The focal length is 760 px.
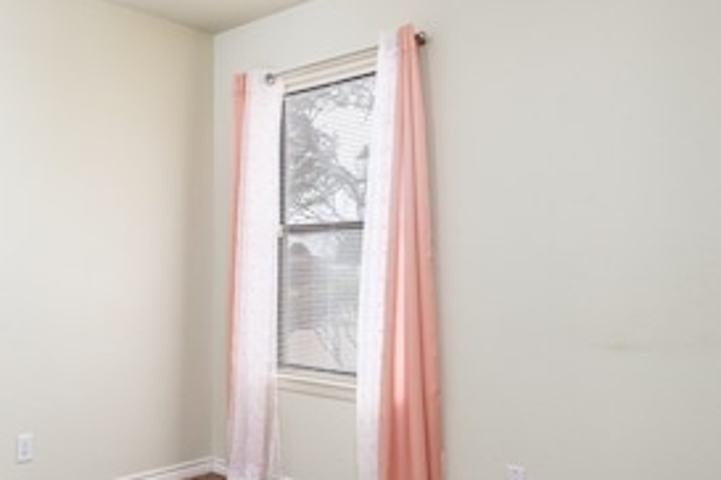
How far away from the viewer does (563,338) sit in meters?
3.05

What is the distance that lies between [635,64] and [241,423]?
2.30 m

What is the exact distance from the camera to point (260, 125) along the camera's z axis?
151 inches

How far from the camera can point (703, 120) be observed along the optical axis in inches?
110

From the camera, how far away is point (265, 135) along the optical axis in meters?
3.84

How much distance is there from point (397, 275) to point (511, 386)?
62cm

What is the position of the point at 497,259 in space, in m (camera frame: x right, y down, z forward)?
(0.50, 0.08, 3.21)

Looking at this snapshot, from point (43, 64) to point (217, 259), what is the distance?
142cm

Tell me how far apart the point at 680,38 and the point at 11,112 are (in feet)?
8.44

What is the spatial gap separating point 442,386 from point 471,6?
5.11 feet

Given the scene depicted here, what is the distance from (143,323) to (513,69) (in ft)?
6.75

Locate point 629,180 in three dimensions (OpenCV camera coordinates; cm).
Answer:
(89, -20, 294)

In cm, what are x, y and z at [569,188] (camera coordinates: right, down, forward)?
(72, -18, 307)

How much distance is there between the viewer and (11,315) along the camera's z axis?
3.13 metres

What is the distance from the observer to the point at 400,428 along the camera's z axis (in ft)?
10.7

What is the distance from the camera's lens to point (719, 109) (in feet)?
9.11

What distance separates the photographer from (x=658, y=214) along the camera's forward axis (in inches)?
113

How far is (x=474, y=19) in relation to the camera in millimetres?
3305
